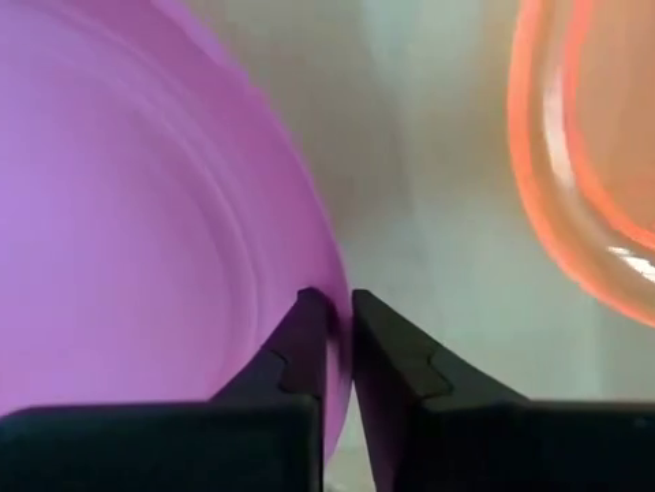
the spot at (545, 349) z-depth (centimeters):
15
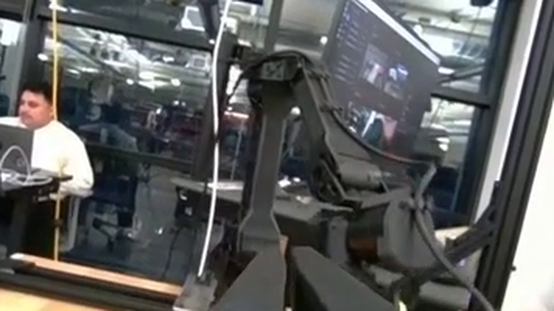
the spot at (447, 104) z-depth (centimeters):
379
